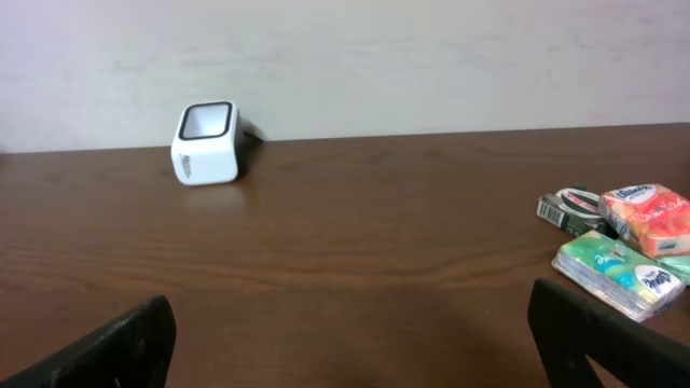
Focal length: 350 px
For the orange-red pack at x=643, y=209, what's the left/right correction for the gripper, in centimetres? 26.6 right
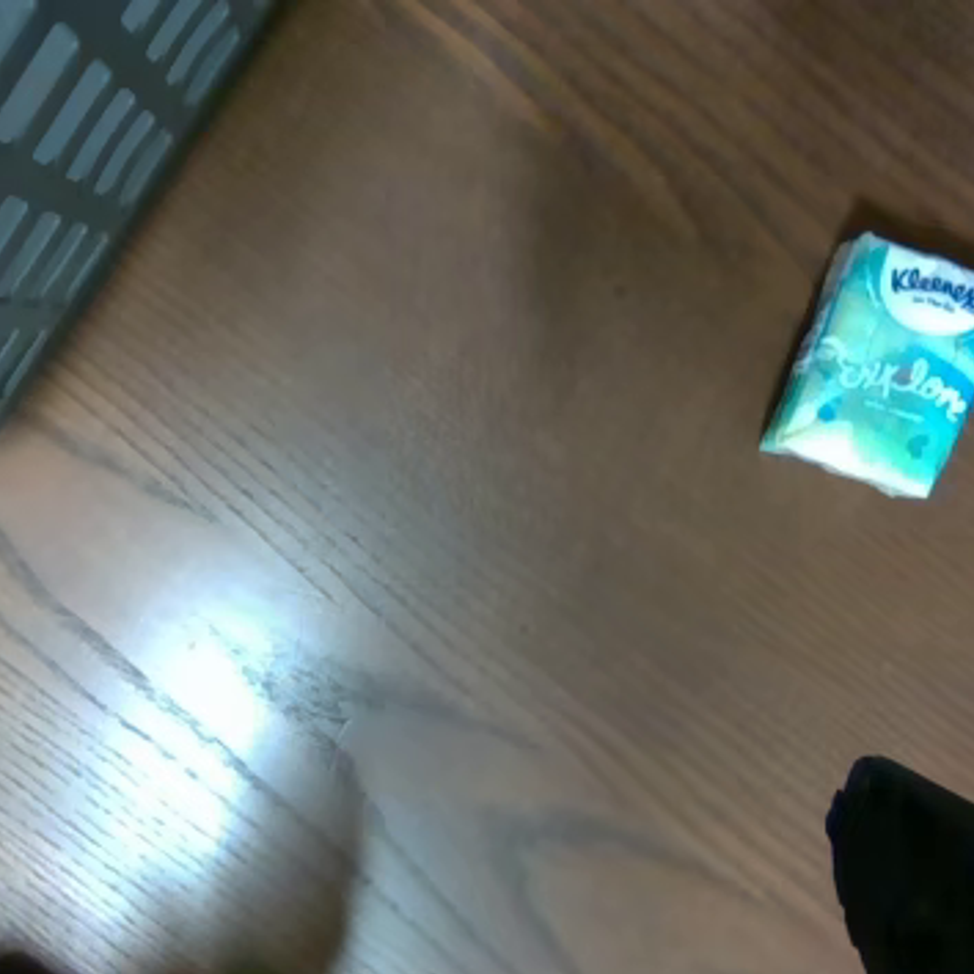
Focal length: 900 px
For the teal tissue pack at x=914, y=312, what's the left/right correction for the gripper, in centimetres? 16.5 right
